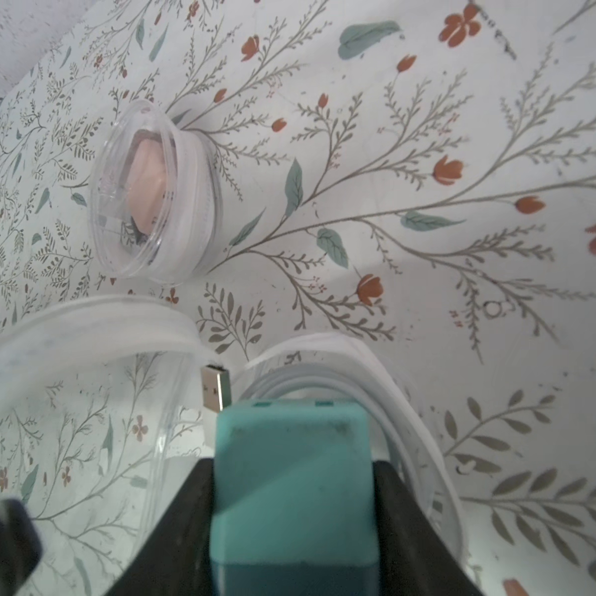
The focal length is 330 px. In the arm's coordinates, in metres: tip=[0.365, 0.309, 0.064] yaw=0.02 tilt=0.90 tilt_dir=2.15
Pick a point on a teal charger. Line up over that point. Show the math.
Teal charger: pixel (293, 532)
Going straight down, the gripper lands at: (296, 482)
Gap right in the image ≈ 0.010 m
Gap up in the image ≈ -0.005 m
Image right, in the arm's axes = (cos(yaw), sin(yaw)) = (cos(0.02), sin(0.02)) = (1.000, 0.020)
Image up, in the arm's axes = (-sin(yaw), cos(yaw)) = (-0.020, 1.000)
Move = gap right × image right + gap up × image up = 0.010 × (1.000, 0.020) + (-0.005) × (-0.020, 1.000) = (0.010, -0.005) m
Goal = tip + move = (0.365, 0.309) + (0.010, -0.005) = (0.375, 0.304) m
Length of the move = √(0.010² + (-0.005)²) = 0.011 m
Already lined up (within 0.02 m)? 0.011 < 0.02, so yes
